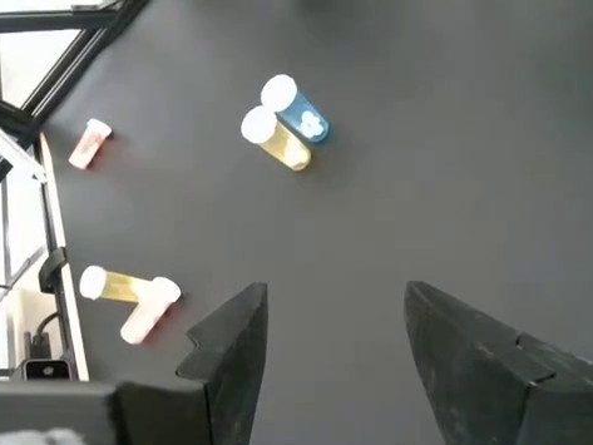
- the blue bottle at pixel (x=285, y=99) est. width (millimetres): 23
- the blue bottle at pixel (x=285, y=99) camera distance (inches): 11
